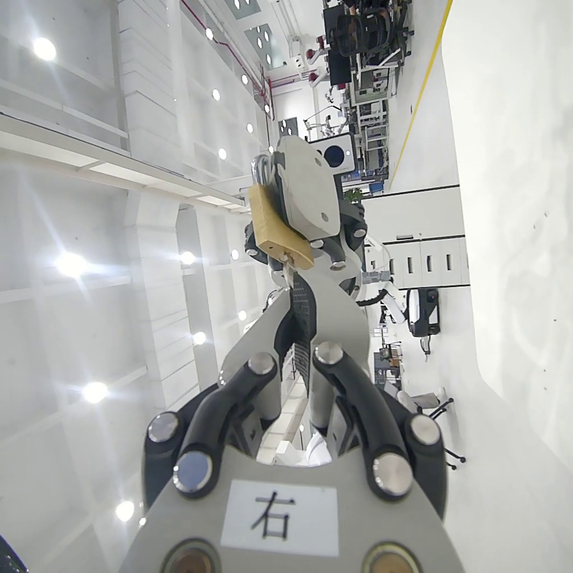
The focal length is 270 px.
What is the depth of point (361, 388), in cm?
7.7
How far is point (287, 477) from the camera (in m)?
0.06
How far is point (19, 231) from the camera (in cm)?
247.9
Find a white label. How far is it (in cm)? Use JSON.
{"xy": [267, 516], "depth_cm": 5.0}
